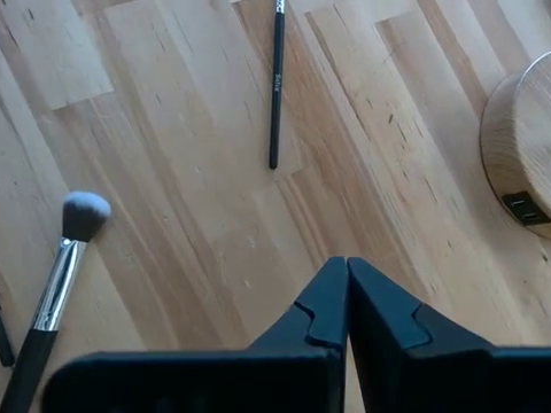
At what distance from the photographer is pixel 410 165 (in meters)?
0.251

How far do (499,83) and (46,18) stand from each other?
0.310 meters

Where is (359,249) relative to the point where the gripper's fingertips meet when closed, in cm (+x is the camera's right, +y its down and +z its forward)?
(3.2, 0.9, 13.0)

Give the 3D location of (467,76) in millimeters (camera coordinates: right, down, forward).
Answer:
(146, -99, 270)

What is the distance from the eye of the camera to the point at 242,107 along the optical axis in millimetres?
239

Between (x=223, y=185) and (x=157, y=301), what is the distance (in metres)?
0.075

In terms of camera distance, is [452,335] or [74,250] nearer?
[452,335]

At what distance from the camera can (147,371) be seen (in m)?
0.036

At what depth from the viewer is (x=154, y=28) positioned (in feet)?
0.779

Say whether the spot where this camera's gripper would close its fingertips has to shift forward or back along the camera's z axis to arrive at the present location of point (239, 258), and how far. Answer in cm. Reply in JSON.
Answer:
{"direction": "forward", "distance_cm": 11.7}

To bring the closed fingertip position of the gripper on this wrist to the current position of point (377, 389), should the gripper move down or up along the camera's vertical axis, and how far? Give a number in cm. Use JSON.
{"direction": "down", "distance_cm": 1.8}

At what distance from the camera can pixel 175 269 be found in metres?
0.218

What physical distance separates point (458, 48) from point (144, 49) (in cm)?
22.4

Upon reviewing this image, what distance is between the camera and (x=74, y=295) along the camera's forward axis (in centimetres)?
20.9

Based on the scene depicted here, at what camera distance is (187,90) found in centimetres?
23.5

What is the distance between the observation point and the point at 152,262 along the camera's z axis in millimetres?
217

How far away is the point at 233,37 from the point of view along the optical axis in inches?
9.63

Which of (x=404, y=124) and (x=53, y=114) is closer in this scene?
(x=53, y=114)

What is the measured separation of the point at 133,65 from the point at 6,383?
18.2 centimetres

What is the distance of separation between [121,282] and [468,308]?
22.0 centimetres

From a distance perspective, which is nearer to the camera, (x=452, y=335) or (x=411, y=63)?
(x=452, y=335)

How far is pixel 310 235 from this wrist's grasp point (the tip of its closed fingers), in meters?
0.126

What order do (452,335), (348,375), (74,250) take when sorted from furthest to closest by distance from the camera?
1. (348,375)
2. (74,250)
3. (452,335)

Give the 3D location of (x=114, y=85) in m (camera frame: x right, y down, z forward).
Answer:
(-0.093, -0.071, 0.229)

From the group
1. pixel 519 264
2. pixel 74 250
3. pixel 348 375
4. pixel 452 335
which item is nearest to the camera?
pixel 452 335

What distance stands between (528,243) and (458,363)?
10.70 inches

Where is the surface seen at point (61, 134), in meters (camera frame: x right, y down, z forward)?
(-0.118, -0.040, 0.220)
